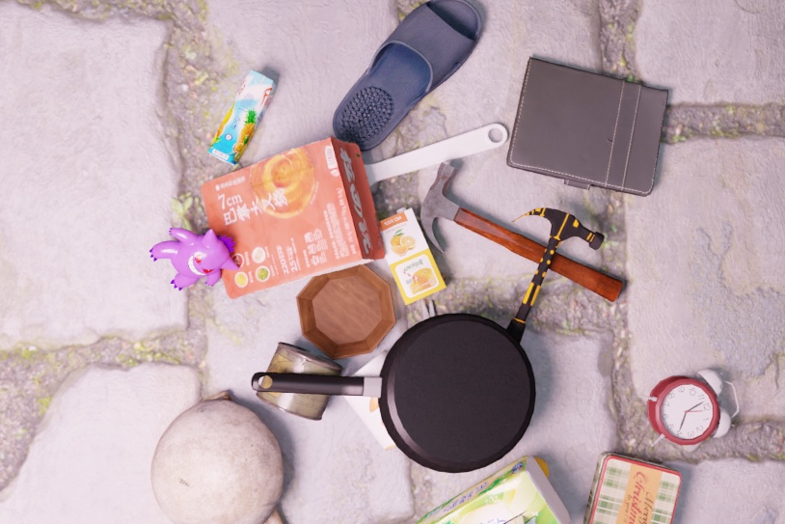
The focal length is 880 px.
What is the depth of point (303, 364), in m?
1.103
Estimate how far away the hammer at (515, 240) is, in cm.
121.8
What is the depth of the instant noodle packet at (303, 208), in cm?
115.0
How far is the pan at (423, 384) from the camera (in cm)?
110.3
